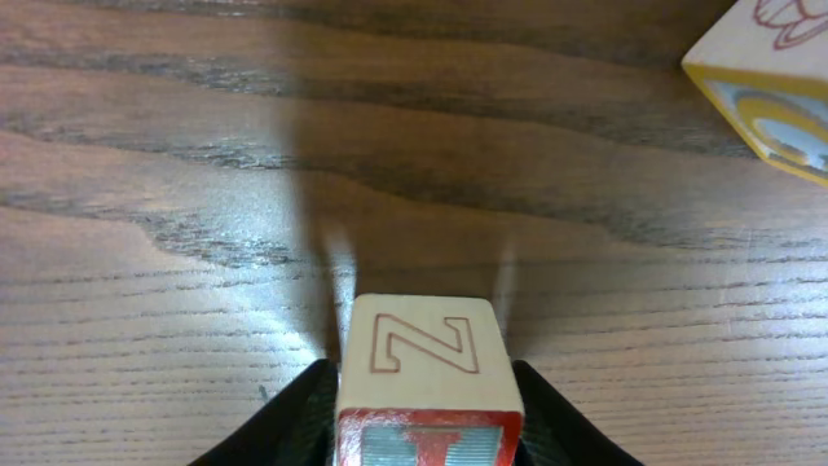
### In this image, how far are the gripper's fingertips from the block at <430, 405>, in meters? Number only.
0.029

